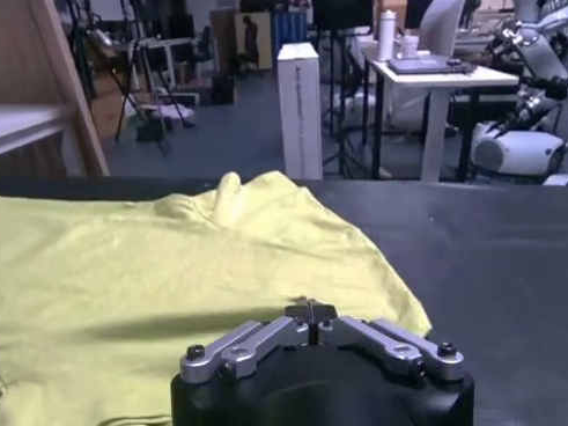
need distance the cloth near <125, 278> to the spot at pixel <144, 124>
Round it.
145 inches or so.
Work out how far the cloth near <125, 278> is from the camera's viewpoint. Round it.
I'd say 13 inches.
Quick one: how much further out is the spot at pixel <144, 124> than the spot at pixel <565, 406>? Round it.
The gap is 137 inches.
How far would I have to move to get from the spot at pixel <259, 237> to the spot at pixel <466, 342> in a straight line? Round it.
Around 8 inches, point to point.
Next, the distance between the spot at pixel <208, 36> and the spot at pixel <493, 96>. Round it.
Roughly 177 inches in a straight line.
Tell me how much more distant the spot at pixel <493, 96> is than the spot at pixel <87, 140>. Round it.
Looks like 86 inches.
